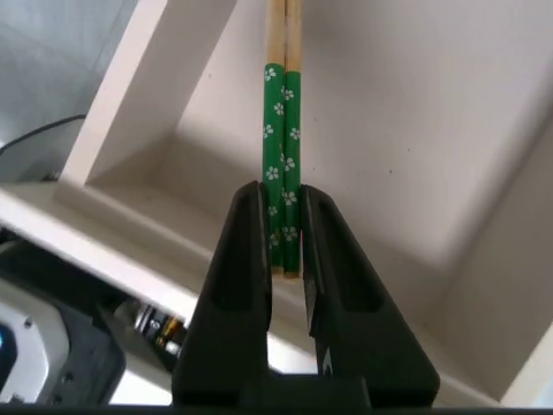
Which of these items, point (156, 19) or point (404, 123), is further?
point (404, 123)

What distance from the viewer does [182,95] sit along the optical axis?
354 millimetres

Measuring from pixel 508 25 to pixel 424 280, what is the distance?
25.2cm

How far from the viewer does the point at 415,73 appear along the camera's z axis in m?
0.363

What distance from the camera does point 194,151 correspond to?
390mm

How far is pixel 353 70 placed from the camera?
0.366 m

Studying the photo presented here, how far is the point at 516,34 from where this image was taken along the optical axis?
1.161 ft

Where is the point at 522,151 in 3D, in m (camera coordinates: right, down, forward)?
(0.229, -0.052, 0.362)

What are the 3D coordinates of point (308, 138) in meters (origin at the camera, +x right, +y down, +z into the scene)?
(0.031, -0.069, 0.377)

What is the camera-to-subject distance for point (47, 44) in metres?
0.715

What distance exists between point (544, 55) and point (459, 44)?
7.6 centimetres

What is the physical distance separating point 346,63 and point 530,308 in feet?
0.833

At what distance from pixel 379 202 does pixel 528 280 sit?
144 millimetres

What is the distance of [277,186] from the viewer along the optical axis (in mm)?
123

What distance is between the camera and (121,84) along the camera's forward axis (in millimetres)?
245

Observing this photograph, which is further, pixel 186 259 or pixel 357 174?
pixel 357 174

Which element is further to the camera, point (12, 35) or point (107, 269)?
point (12, 35)

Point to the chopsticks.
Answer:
[279, 104]
